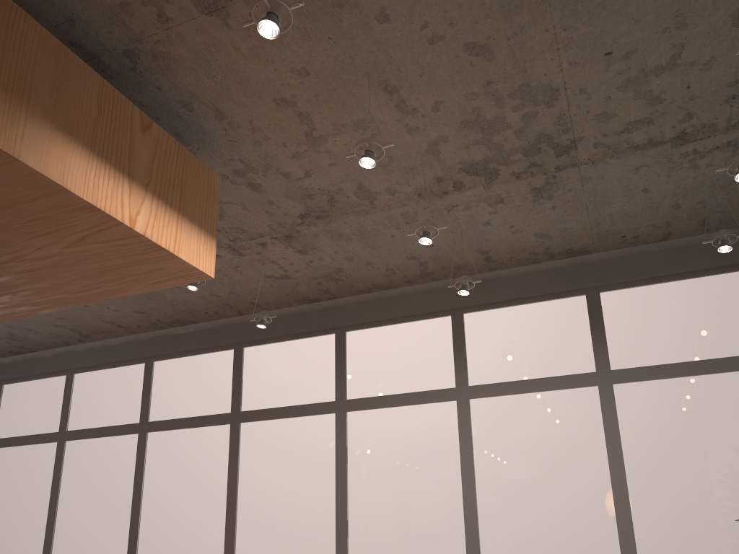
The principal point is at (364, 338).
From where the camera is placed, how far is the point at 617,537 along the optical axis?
4160 millimetres

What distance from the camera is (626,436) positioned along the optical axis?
4.31m

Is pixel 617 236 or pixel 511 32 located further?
pixel 617 236

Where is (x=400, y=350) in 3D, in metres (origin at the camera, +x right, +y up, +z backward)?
(0.29, -0.09, -5.15)

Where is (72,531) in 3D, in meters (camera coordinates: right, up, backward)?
(-2.73, -1.80, -5.95)

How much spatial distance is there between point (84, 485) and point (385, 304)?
3.38 meters

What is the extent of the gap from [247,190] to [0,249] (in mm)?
1452

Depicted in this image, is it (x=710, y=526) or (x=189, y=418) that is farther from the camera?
(x=189, y=418)

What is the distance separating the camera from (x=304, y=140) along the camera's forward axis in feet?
11.1

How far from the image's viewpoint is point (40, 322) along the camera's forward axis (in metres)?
5.96

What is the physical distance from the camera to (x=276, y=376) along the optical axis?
218 inches

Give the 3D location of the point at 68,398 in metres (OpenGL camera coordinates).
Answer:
(-3.00, -0.60, -6.44)

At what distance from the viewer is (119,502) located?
19.1 feet

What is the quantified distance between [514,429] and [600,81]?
2472 millimetres

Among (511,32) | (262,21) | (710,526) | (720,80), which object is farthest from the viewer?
(710,526)

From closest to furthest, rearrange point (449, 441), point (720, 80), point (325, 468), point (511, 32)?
point (511, 32), point (720, 80), point (449, 441), point (325, 468)

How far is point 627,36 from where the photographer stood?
2725mm

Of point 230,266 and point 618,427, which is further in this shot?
point 230,266

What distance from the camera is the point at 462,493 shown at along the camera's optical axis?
4.63 metres

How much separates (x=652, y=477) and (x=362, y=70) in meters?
3.13

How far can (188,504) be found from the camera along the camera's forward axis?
5528mm

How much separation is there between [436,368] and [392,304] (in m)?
0.68

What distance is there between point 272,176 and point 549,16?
1.73 m
